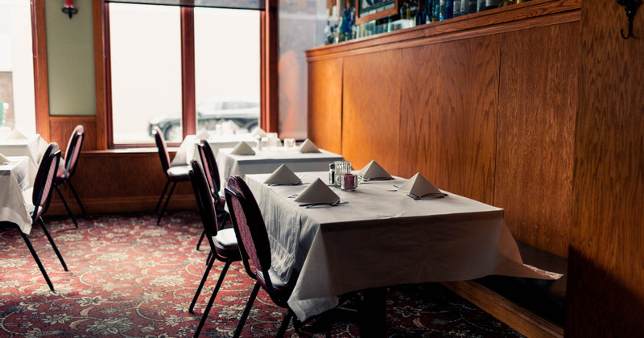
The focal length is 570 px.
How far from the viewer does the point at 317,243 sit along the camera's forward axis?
2.22 meters

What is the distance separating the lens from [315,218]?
2.31 m

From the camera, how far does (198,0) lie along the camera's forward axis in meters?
6.36

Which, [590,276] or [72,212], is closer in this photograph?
[590,276]

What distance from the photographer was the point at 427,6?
4250 millimetres

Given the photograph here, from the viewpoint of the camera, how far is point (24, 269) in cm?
401

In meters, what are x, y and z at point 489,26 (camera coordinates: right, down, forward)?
(1.01, -0.87, 3.45)

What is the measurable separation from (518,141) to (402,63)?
143cm

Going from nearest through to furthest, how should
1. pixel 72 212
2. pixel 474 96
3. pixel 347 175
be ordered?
pixel 347 175, pixel 474 96, pixel 72 212

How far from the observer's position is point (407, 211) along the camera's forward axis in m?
2.46

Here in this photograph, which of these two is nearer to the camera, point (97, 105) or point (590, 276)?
point (590, 276)

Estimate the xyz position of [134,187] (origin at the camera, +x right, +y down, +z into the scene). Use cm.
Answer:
(-203, 20, 618)

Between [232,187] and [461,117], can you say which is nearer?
[232,187]

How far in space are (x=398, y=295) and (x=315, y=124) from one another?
3.04 m

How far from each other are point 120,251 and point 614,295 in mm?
3605

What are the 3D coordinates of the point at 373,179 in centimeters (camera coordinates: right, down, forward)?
(31, 6, 335)

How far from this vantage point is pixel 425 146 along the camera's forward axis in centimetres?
419

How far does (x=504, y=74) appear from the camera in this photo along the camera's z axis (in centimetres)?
336

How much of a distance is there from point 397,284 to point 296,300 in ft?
1.45

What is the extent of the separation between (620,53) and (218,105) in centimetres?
519

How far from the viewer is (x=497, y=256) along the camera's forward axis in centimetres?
248

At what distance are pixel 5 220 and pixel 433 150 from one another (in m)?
2.85

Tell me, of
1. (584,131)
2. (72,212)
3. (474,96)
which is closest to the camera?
(584,131)
